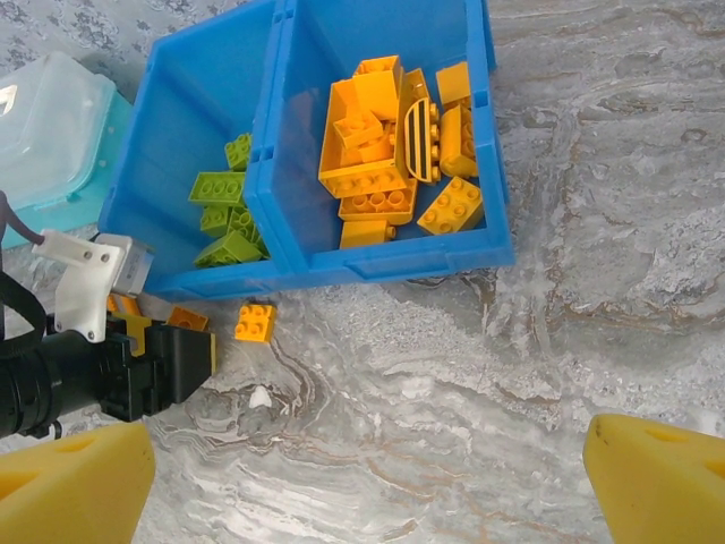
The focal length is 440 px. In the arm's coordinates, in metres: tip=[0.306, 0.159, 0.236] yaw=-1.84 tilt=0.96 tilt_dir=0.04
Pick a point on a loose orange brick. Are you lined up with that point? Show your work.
Loose orange brick: pixel (255, 321)
Where the gripper would land if lowered straight down: (511, 467)
Gap right in the image ≈ -0.192 m
Gap up in the image ≈ 0.122 m
Image right, in the arm's axes = (cos(yaw), sin(yaw)) = (cos(-1.84), sin(-1.84)) = (-0.266, -0.964)
Image up, in the arm's axes = (-sin(yaw), cos(yaw)) = (0.964, -0.266)
Move = gap right × image right + gap up × image up = -0.192 × (-0.266, -0.964) + 0.122 × (0.964, -0.266) = (0.169, 0.153) m
Target = tip + move = (0.306, 0.159) + (0.169, 0.153) = (0.475, 0.312) m
Length of the move = √(0.169² + 0.153²) = 0.228 m
Lined up (within 0.02 m)? 0.228 ≥ 0.02, so no
